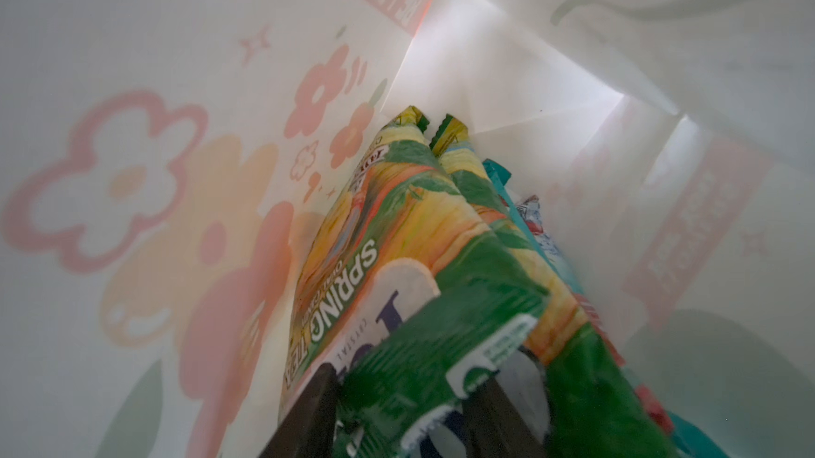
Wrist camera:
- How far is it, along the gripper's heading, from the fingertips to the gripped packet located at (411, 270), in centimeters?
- About 1.0 cm.
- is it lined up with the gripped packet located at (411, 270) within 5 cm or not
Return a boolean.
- True
